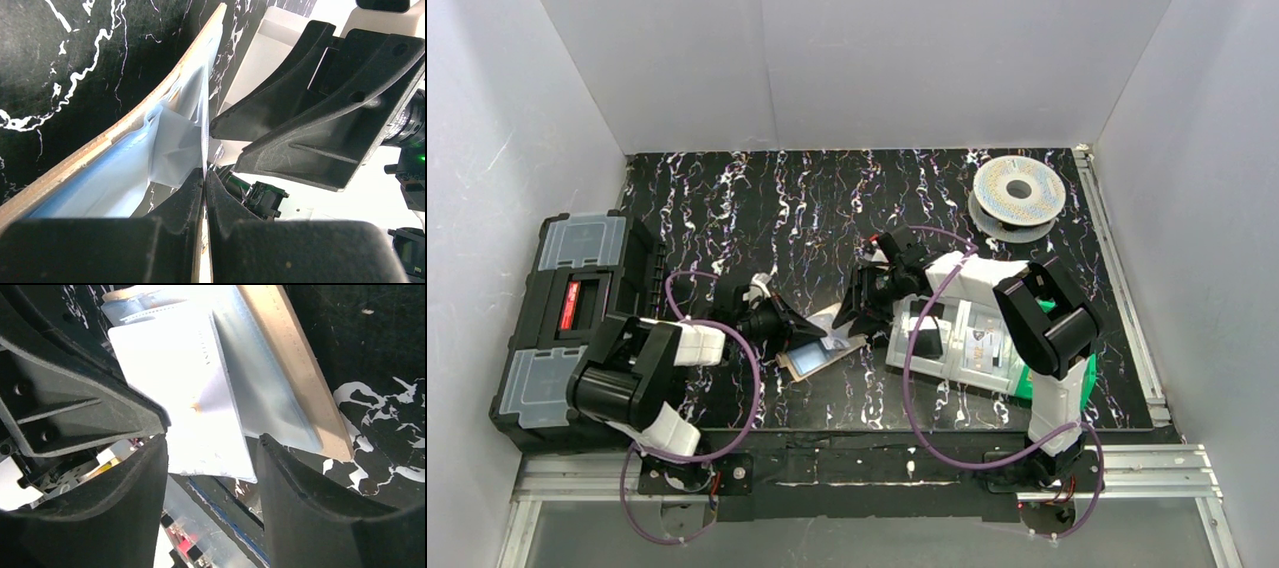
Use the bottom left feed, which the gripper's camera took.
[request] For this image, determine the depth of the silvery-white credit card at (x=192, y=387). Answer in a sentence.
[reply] Its depth is about 0.154 m.
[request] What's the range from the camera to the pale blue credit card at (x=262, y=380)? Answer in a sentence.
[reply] The pale blue credit card at (x=262, y=380) sits about 0.146 m away.
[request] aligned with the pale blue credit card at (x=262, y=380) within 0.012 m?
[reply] nope
